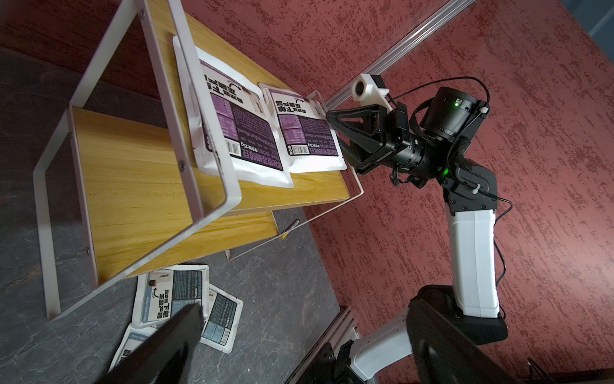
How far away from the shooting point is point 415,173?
1.096ft

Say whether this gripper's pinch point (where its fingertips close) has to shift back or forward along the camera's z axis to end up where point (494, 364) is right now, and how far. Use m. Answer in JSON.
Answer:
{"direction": "back", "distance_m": 0.034}

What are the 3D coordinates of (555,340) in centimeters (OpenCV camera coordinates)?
(67.6, 37.9, 58.1)

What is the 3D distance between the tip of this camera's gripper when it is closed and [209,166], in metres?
0.103

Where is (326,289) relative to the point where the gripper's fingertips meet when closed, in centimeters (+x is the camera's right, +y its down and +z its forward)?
(8.1, 29.2, 70.4)

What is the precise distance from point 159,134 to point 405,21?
2.505ft

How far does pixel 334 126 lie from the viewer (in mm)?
290

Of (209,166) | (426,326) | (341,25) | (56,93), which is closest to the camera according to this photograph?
(426,326)

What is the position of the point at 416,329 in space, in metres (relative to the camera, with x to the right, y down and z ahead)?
(0.047, 0.054, 0.090)

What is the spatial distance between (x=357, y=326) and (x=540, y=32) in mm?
1050

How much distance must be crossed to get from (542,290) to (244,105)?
877 mm

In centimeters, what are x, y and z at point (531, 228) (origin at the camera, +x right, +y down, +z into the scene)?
(63.7, 9.8, 60.5)

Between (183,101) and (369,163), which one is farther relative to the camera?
(369,163)

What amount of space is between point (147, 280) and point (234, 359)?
229mm

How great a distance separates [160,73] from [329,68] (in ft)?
2.218

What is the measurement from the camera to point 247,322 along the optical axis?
499mm

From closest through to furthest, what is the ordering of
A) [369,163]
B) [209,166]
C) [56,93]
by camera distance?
[209,166]
[369,163]
[56,93]

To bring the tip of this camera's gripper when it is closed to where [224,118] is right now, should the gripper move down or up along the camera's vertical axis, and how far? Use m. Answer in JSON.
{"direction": "up", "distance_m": 0.103}

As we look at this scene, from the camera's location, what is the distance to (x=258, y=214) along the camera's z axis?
435mm

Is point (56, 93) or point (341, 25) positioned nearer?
point (56, 93)

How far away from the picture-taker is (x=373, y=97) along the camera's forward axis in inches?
13.43

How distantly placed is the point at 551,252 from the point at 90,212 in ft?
3.201

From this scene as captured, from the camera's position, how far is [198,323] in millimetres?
95

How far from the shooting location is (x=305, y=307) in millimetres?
671

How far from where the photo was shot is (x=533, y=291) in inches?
23.71

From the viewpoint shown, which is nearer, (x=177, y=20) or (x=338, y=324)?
(x=177, y=20)

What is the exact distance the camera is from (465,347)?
2.63 inches
